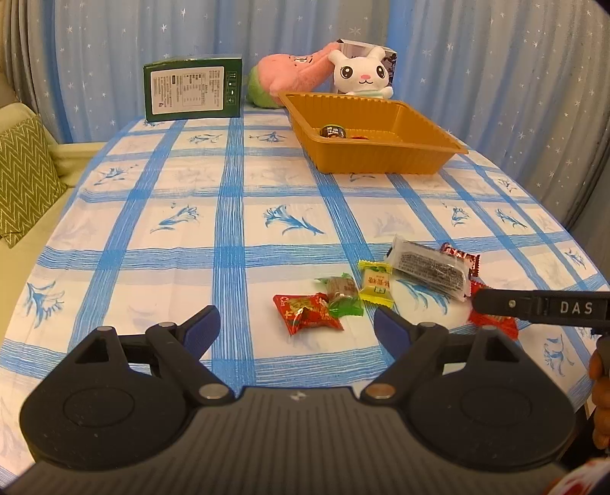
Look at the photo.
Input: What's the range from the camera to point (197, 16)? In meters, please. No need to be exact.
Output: 0.64
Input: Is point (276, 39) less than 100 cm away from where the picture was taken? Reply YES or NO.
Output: YES.
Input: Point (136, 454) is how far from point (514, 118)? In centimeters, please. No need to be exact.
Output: 125
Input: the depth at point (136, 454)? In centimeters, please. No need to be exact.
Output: 4
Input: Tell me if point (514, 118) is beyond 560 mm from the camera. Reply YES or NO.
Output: YES.
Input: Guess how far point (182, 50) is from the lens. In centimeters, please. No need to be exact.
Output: 71
